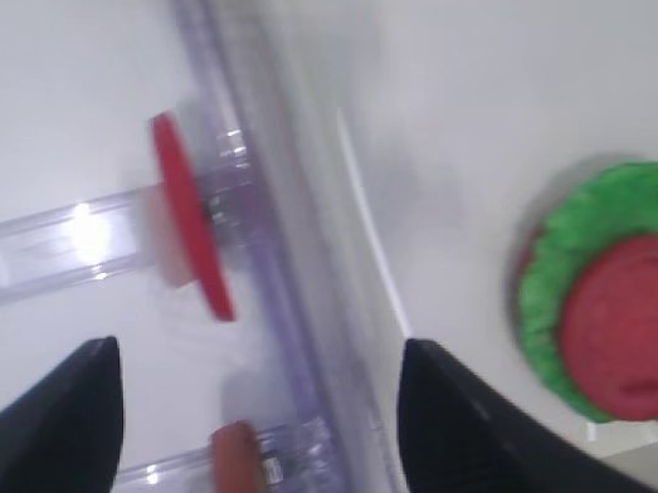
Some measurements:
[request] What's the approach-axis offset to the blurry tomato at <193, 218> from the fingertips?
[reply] 7.9 centimeters.
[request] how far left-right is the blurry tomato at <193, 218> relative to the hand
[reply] Left 2.1 centimeters.
